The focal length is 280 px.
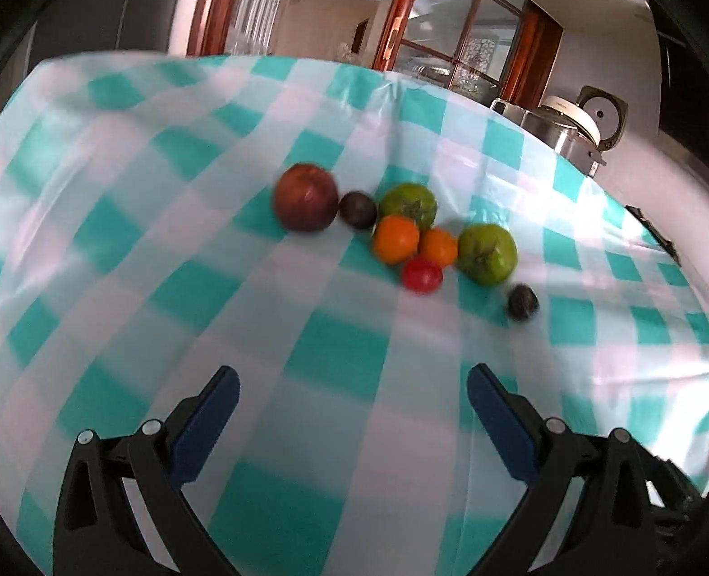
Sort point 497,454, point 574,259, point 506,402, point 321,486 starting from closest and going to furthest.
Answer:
point 506,402 < point 321,486 < point 497,454 < point 574,259

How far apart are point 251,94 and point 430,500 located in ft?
1.445

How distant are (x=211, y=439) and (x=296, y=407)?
0.228 feet

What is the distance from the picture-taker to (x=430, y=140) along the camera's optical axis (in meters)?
0.284

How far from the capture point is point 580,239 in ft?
0.934

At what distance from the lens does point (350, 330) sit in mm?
188

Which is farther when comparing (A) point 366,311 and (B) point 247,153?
(B) point 247,153

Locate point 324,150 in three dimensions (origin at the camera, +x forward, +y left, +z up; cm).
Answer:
(30.2, 3.6, 16.3)

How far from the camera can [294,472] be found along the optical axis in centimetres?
11.4

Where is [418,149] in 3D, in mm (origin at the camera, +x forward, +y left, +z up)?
(288, -73, 160)

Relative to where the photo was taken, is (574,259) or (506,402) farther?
(574,259)

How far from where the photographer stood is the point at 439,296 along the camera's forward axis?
0.238 m

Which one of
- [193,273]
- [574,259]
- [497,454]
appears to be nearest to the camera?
[497,454]

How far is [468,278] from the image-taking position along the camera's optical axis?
0.270 metres

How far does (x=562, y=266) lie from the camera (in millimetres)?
271

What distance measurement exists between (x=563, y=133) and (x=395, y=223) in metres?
0.830

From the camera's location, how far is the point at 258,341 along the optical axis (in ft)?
0.539

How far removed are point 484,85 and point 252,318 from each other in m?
1.604

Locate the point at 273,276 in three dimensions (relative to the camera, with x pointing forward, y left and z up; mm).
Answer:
(208, 62, 9)

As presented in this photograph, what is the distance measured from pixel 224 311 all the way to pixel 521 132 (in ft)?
1.270

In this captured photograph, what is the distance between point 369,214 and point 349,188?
5.2 cm

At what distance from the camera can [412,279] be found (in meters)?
0.225

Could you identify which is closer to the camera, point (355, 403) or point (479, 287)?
point (355, 403)
